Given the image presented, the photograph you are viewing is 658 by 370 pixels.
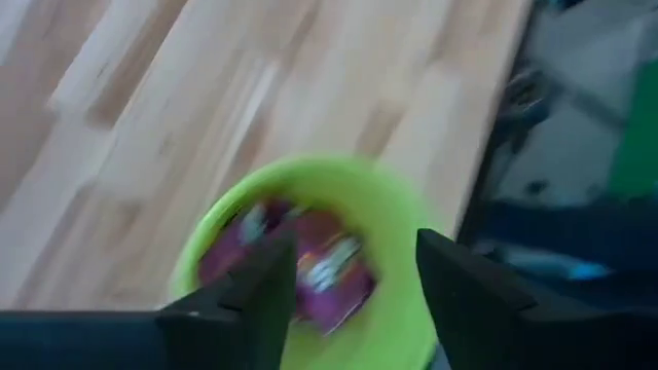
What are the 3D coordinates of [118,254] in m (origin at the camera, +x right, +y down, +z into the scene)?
(-0.156, 0.049, 0.243)

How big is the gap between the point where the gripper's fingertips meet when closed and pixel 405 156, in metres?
0.226

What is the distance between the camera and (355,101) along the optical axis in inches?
12.12

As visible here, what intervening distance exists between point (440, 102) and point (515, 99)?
0.270 feet

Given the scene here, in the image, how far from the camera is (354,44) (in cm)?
31.0

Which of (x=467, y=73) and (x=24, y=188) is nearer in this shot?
(x=24, y=188)

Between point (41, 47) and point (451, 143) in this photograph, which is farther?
point (451, 143)

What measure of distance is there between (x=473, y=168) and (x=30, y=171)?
1.232 feet

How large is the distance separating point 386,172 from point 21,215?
0.920 ft

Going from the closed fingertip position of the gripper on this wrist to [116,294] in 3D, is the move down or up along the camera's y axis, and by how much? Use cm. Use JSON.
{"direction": "down", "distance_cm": 5.9}

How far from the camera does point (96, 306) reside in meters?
0.237

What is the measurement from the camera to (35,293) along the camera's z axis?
0.226 m

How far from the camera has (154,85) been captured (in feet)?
0.838

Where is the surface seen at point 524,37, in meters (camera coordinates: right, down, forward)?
(0.219, -0.170, 0.373)

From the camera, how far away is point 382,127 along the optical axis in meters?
0.316

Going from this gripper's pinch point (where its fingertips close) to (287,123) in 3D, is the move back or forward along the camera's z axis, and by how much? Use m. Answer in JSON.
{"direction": "forward", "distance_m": 0.177}

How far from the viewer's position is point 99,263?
9.41 inches

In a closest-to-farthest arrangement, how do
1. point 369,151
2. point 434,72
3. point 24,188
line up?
point 24,188 < point 369,151 < point 434,72

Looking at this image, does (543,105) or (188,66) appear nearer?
(188,66)

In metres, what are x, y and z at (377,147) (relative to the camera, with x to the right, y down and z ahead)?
(0.044, -0.038, 0.313)

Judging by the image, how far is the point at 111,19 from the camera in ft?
0.813

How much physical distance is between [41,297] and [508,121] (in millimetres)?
431

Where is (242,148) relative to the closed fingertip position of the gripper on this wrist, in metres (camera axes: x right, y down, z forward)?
(-0.083, -0.051, 0.165)

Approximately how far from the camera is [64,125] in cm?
23.6

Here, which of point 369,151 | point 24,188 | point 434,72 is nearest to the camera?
point 24,188

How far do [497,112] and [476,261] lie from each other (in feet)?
1.077

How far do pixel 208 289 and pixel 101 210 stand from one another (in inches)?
8.92
